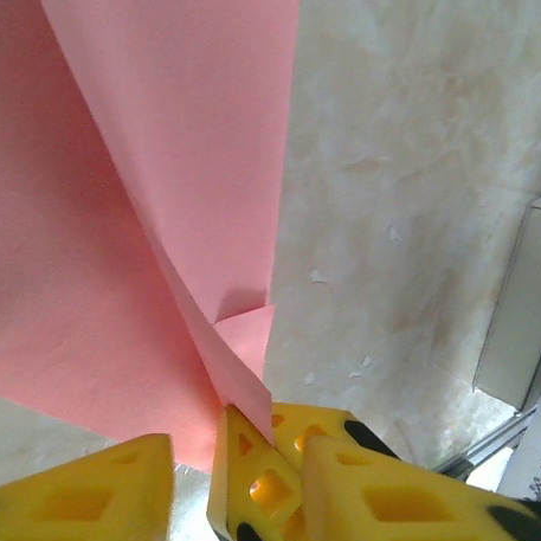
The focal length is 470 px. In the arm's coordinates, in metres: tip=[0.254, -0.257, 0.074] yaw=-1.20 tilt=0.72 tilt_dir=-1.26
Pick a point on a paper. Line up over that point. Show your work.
Paper: pixel (116, 316)
Spot straight below the gripper: (99, 331)
Error right in the picture ≈ 0.006 m
Error up in the picture ≈ 0.003 m
Picture right, in the arm's axes = (cos(yaw), sin(yaw)) = (cos(-1.20), sin(-1.20)) = (0.362, -0.932)
Picture up, in the arm's axes = (-sin(yaw), cos(yaw)) = (0.932, 0.362)
Move = error right × picture right + error up × picture up = 0.006 × (0.362, -0.932) + 0.003 × (0.932, 0.362) = (0.005, -0.005) m
Goal = tip + move = (0.254, -0.257) + (0.005, -0.005) = (0.259, -0.262) m
Length of the move = √(0.005² + (-0.005)²) = 0.007 m
Lined up before moving (within 0.02 m)? 0.007 < 0.02, so yes
